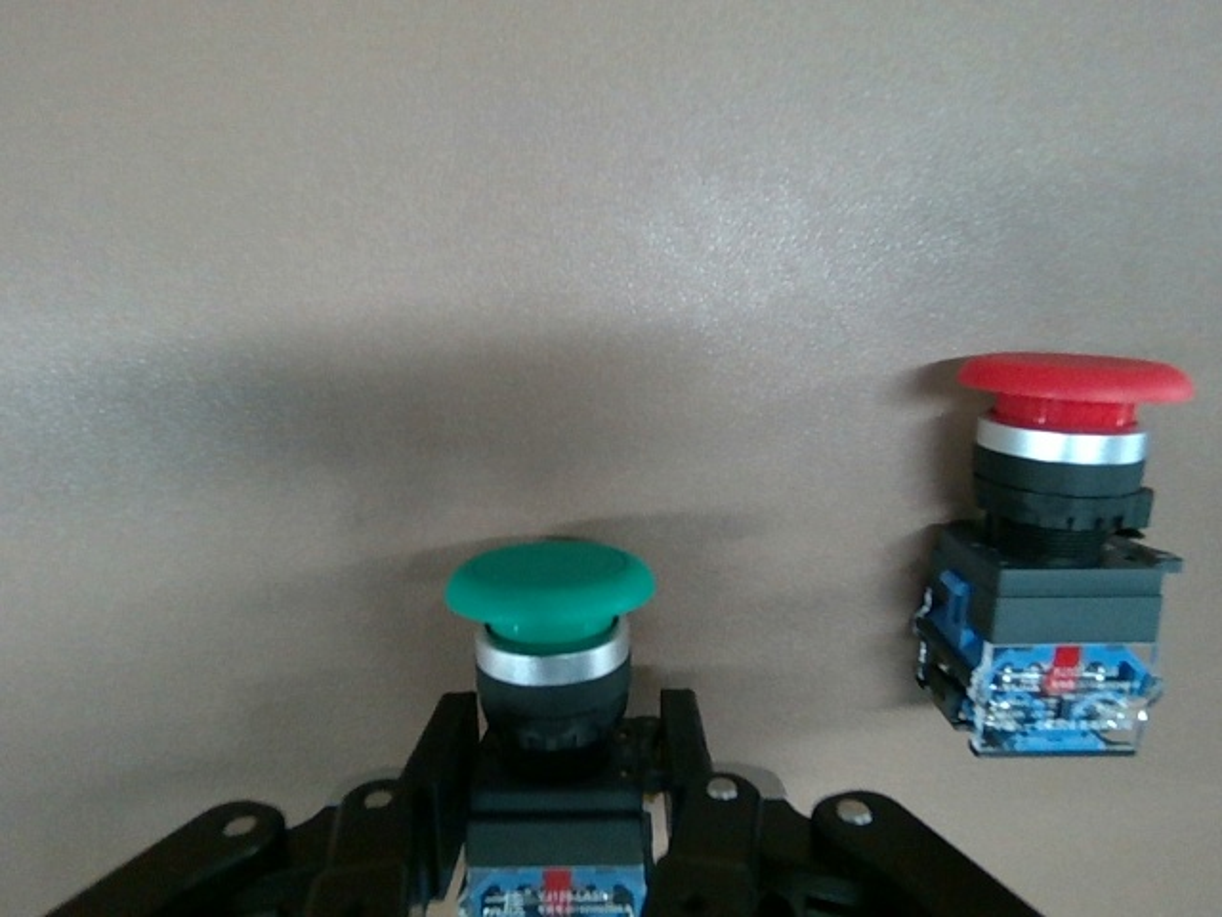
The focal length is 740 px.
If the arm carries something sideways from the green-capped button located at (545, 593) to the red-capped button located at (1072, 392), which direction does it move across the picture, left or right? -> right
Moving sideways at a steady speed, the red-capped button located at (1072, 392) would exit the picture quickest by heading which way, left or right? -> right
